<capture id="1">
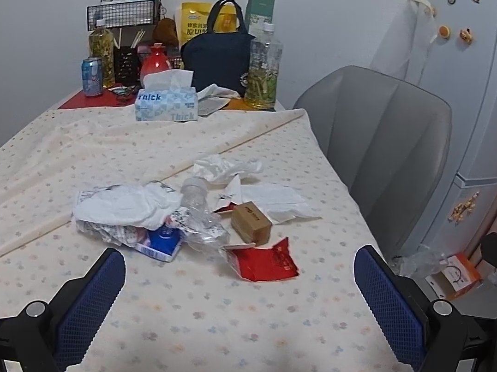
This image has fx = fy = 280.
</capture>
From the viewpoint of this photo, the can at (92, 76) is 28.3 in away.
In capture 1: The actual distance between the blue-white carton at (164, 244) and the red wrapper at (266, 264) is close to 4.4 in.
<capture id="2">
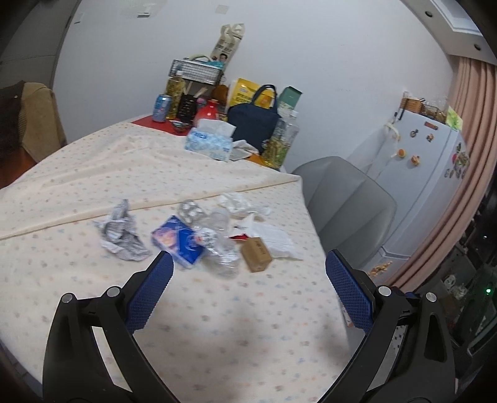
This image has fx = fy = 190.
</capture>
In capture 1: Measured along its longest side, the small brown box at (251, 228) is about 2.3 in.
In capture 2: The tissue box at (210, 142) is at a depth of 20.5 in.
